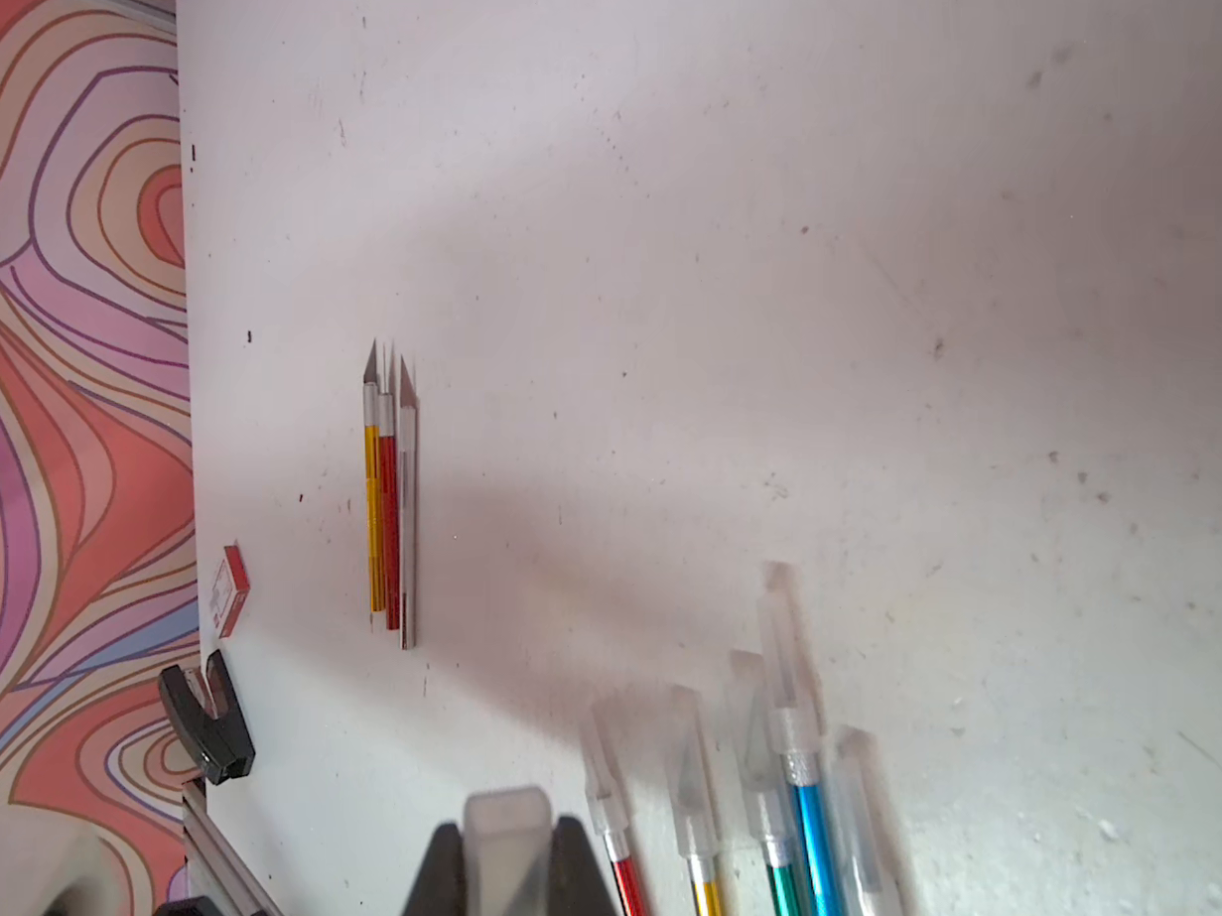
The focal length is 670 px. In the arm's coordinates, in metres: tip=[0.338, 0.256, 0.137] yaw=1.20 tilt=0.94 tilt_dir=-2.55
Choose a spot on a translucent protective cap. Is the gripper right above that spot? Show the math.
Translucent protective cap: at (697, 835)
Where the gripper would land: (520, 857)
Gap right in the image ≈ -0.051 m, after correcting for the viewing angle (in raw pixels, the point is right of the landing spot)
Gap up in the image ≈ -0.053 m, after correcting for the viewing angle (in raw pixels, the point is above the landing spot)
Image right, in the arm's axes = (cos(yaw), sin(yaw)) = (cos(1.20), sin(1.20)) = (0.362, 0.932)
Image up, in the arm's axes = (-sin(yaw), cos(yaw)) = (-0.932, 0.362)
Move = gap right * image right + gap up * image up = -0.051 * (0.362, 0.932) + (-0.053) * (-0.932, 0.362) = (0.031, -0.067) m
Target = tip + move = (0.338, 0.256) + (0.031, -0.067) = (0.369, 0.189) m
Length of the move = sqrt(0.031^2 + (-0.067)^2) = 0.074 m
Lined up (within 0.02 m)? 0.074 >= 0.02, so no
